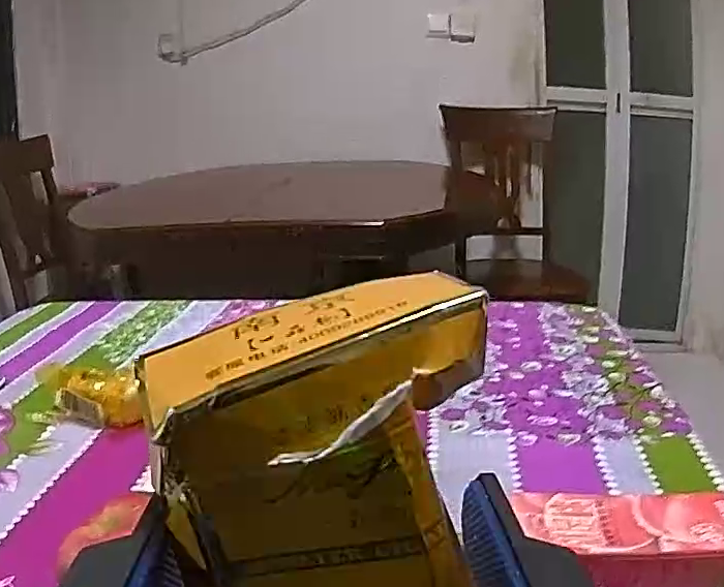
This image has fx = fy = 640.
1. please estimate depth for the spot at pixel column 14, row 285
about 182.1 cm
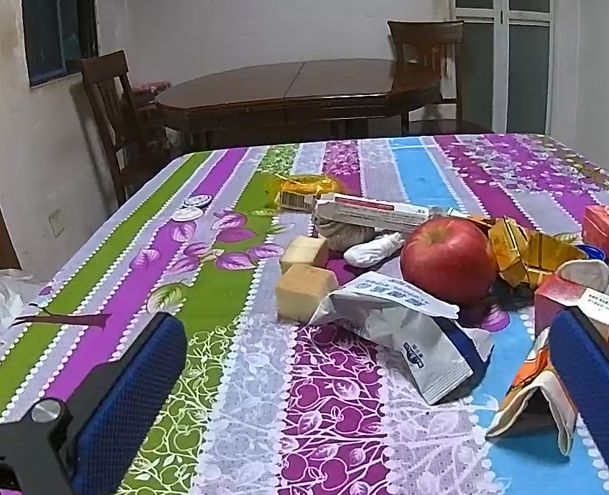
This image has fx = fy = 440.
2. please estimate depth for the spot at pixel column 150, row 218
about 58.0 cm
